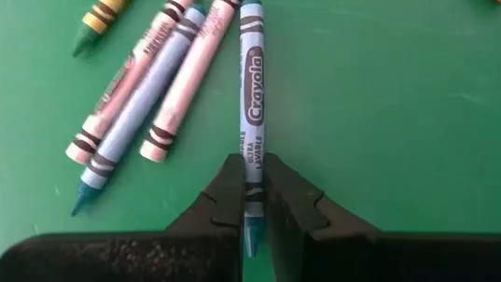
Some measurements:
approx. length of the blue paper-wrapped crayon at column 251, row 86: 90 mm.
